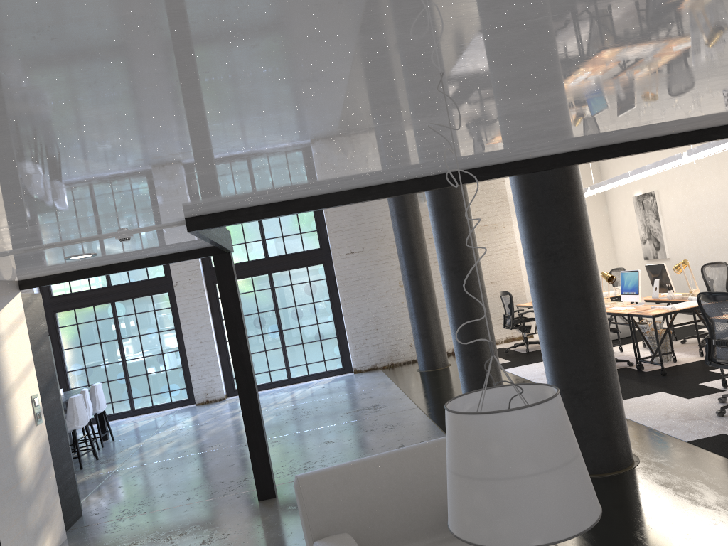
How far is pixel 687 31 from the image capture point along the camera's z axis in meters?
1.86

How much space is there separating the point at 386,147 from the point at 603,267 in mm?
10948

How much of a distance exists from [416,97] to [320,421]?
679 cm

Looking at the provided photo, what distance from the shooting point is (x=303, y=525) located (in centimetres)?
325

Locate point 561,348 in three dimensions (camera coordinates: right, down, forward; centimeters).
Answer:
(148, 49, 472)

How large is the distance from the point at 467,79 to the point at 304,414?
766cm

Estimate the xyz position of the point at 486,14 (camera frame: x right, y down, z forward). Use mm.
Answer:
(280, -613, 1440)

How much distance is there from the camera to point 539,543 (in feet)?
5.26

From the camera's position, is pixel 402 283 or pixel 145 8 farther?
pixel 402 283

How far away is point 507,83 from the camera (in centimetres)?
206

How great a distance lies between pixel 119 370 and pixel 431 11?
39.0 feet

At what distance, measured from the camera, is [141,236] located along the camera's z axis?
4.11 m

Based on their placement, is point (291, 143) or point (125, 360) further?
point (125, 360)

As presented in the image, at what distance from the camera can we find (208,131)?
197 centimetres

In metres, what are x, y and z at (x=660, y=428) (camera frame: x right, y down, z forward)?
(2.57, 1.26, 5.46)

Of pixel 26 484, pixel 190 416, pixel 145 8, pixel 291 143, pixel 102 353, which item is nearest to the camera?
pixel 145 8

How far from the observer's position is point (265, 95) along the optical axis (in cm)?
172

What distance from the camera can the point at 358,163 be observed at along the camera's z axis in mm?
2965

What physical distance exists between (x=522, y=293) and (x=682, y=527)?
8979 mm

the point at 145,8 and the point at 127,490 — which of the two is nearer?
the point at 145,8

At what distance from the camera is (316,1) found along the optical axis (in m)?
1.21

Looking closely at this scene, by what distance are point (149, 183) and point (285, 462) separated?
470 cm

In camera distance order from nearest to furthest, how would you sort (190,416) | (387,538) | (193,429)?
(387,538)
(193,429)
(190,416)
